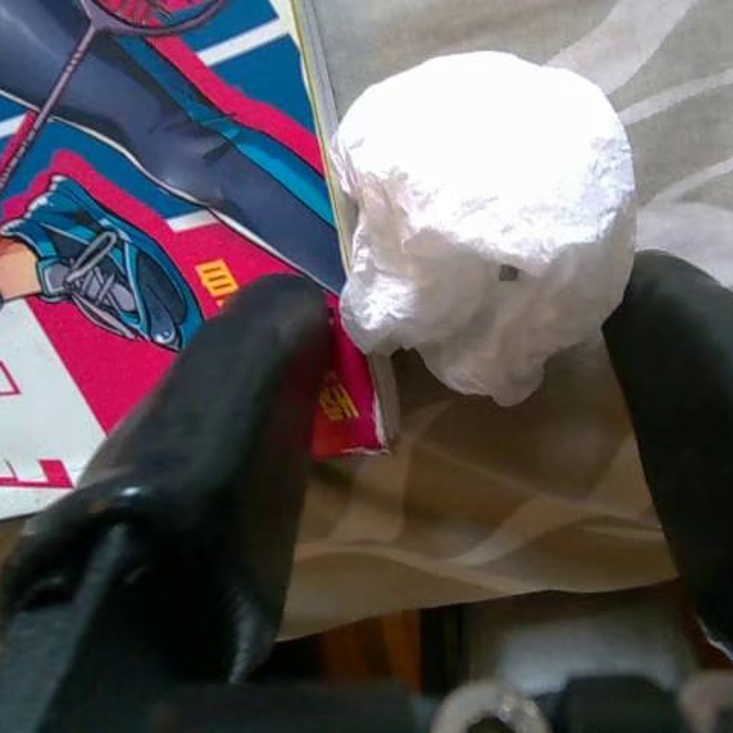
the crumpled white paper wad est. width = 4.0 centimetres
